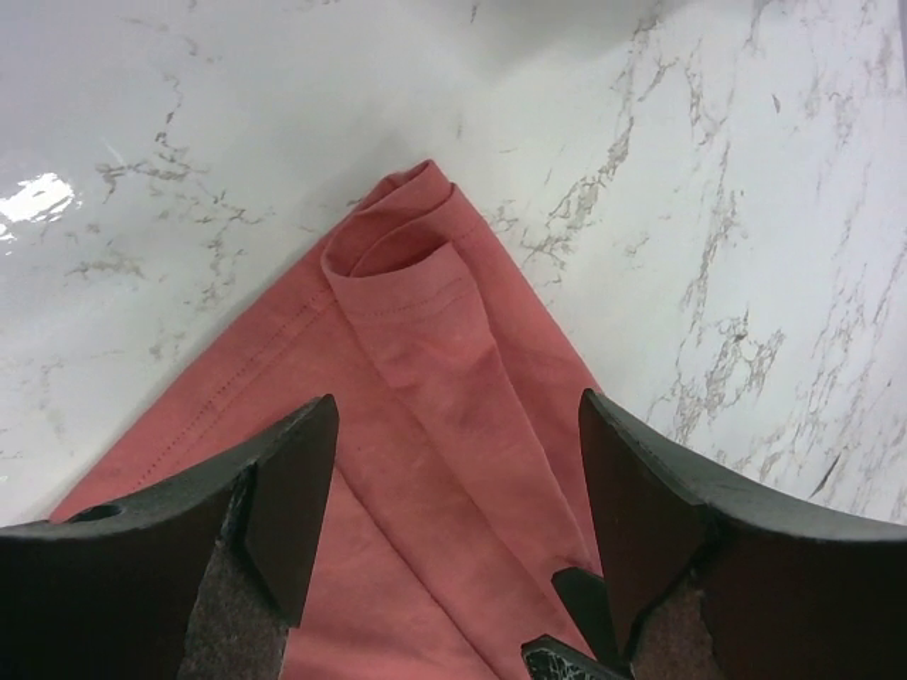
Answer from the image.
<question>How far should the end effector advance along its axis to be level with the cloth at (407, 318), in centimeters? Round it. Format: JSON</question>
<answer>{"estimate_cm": 5}</answer>
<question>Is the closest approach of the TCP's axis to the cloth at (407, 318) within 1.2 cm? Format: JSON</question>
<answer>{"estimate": false}</answer>
